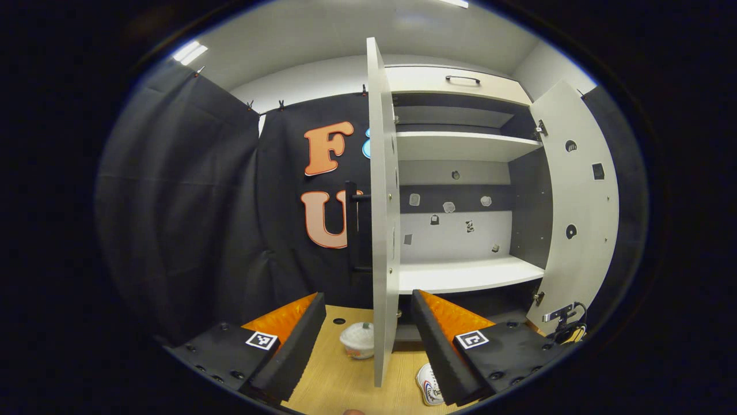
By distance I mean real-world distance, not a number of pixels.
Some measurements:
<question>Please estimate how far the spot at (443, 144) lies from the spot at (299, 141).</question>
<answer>833 mm</answer>
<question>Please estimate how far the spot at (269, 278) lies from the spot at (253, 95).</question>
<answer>1741 mm</answer>
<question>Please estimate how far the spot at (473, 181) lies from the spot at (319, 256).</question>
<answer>893 mm</answer>
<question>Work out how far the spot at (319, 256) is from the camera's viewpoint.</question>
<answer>963 mm</answer>
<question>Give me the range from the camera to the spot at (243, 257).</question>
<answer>848 mm</answer>
